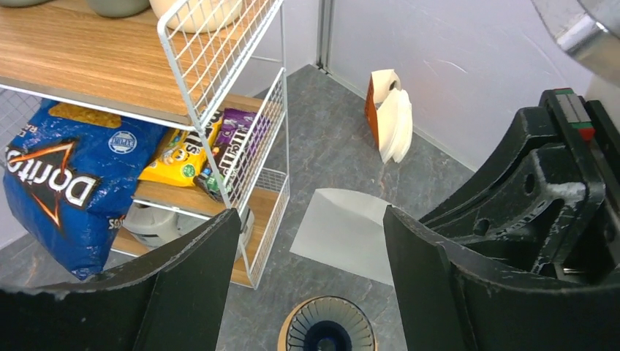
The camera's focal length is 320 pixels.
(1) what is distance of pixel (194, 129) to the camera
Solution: Roughly 222 mm.
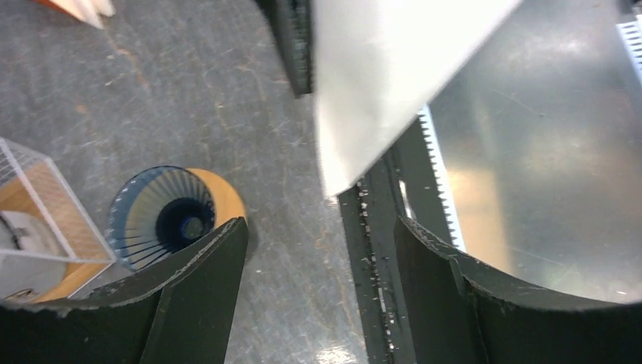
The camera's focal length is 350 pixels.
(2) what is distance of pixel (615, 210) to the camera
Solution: Roughly 483 mm.
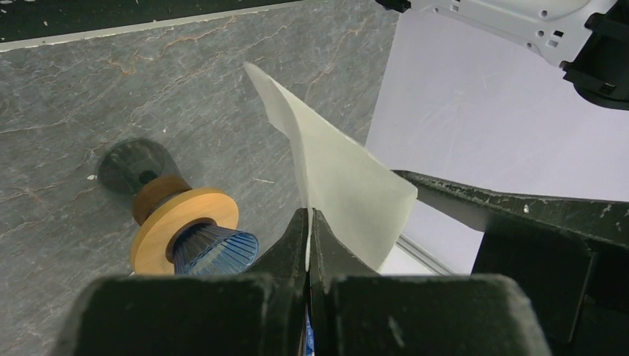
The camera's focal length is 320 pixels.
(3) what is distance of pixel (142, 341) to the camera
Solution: Roughly 30 mm.
